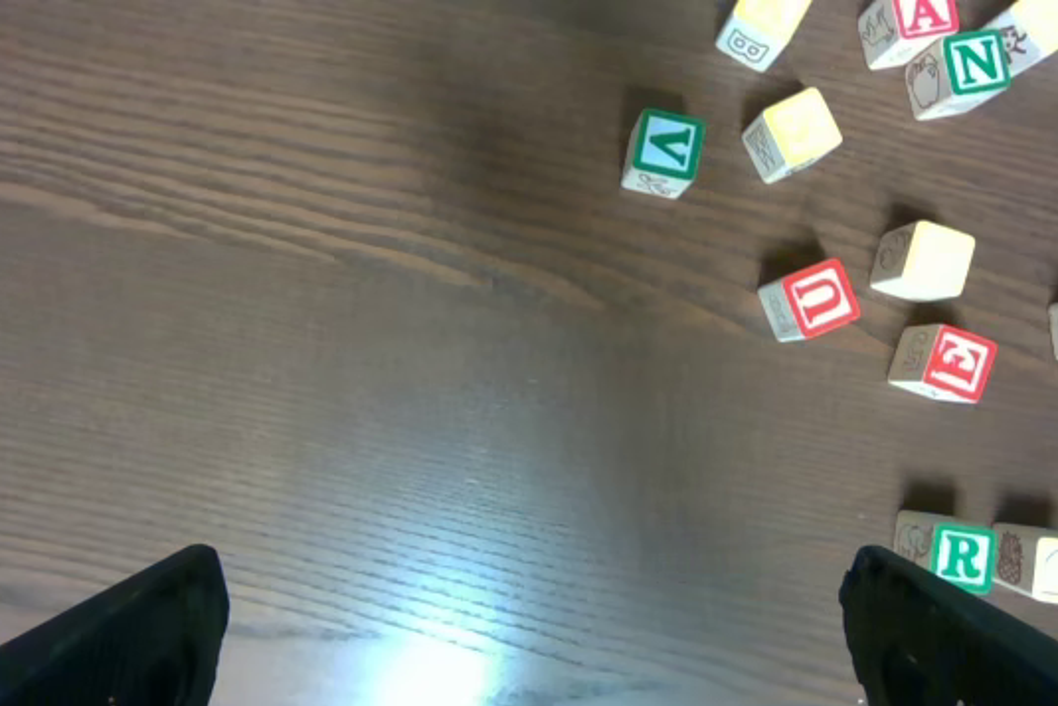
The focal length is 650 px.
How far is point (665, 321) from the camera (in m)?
0.33
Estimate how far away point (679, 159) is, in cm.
29.7
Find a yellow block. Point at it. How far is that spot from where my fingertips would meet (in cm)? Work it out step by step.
Where the fingertips would meet: pixel (522, 585), depth ≈ 9.5 cm
Yellow block: pixel (797, 117), depth ≈ 30.0 cm
Ahead = object depth - fingertip depth = 30.0 - 9.5 = 20.5 cm
Right of the fingertips ≈ 12.7 cm
Down from the fingertips ≈ -14.6 cm
Straight-line distance = sqrt(ahead^2 + right^2 + down^2) = sqrt(20.5^2 + 12.7^2 + (-14.6)^2) = 28.2 cm
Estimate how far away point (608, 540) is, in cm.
32.2
